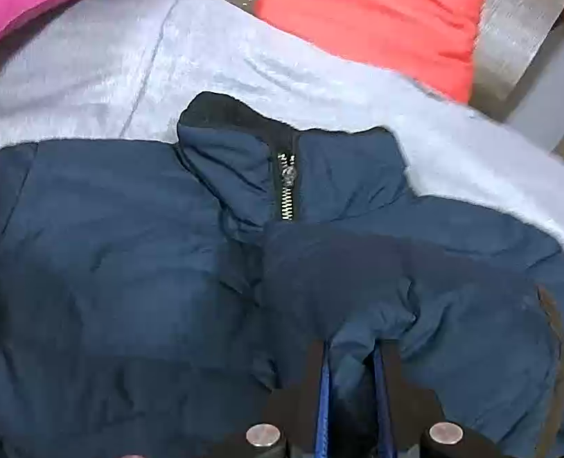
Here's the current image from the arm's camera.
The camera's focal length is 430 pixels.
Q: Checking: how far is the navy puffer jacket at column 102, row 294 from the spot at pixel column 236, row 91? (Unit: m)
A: 0.276m
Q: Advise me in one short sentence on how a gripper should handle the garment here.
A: Pinch a fold of the soft fabric firmly and lift slowly, keeping clear of the zip.
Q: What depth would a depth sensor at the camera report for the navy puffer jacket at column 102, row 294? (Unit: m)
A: 0.213m
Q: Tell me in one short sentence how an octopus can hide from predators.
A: An octopus can change its skin's colour and texture to blend in with its surroundings.
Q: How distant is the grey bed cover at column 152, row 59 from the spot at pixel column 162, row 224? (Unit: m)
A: 0.223m
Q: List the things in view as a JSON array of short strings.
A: ["navy jacket", "metal zip", "silvery-grey cloth", "red-orange fabric item", "pink item", "gripper fingers"]
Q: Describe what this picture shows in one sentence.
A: A gripper with two dark, blue-edged fingers is pinching the fabric of a navy jacket laid out on a silvery-grey cloth, with a bright red-orange item and a bit of pink behind it.
